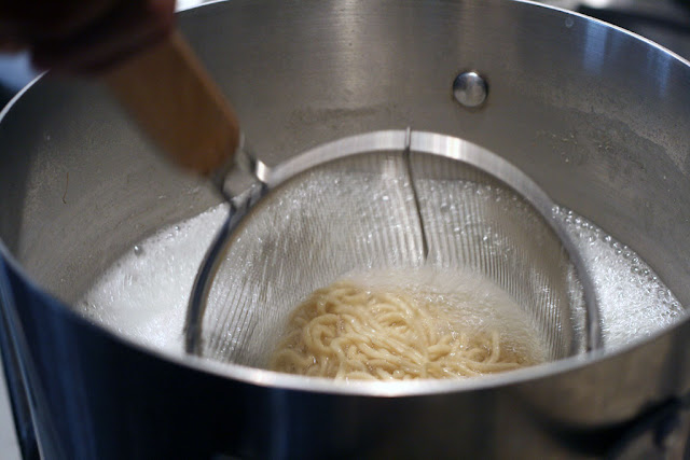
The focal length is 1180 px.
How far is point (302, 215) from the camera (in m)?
0.48
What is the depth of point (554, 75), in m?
0.49
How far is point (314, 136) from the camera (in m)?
0.53
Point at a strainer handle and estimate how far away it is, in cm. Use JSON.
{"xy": [178, 105], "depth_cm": 36.3}
